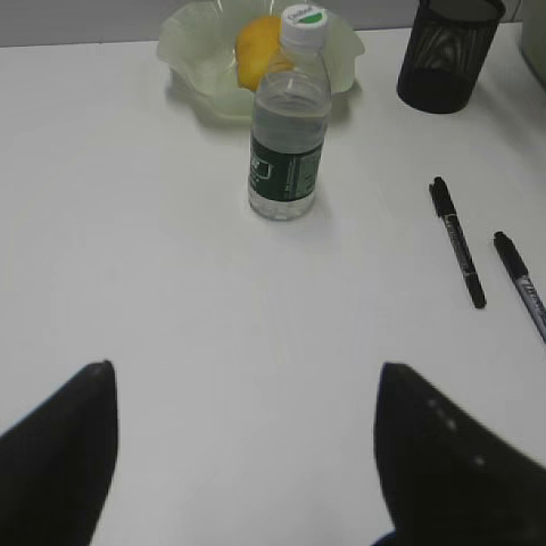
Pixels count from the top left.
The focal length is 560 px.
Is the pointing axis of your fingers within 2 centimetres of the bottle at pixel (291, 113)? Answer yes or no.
no
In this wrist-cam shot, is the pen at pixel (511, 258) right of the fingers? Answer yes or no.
yes
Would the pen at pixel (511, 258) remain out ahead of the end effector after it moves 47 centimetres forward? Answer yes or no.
no
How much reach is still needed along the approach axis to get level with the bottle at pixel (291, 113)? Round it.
32 centimetres
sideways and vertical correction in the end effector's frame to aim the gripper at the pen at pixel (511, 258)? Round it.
right 22 centimetres, then down 9 centimetres
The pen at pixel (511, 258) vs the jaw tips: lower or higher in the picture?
higher
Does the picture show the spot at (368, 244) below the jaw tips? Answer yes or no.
no
